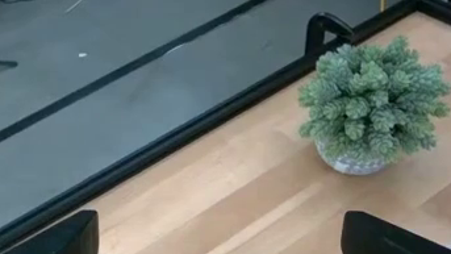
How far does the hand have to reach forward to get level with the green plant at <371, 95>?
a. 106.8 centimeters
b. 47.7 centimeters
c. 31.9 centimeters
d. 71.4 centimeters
c. 31.9 centimeters
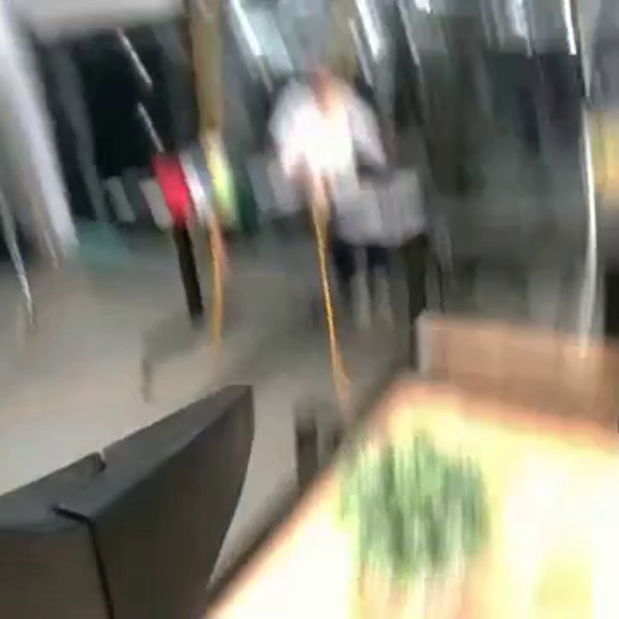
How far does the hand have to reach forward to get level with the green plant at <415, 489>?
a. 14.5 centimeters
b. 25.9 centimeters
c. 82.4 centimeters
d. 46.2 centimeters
b. 25.9 centimeters
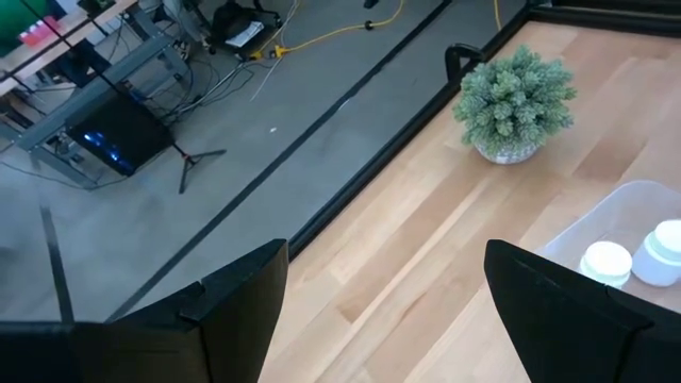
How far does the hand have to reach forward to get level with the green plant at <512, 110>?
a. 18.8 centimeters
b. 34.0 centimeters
b. 34.0 centimeters
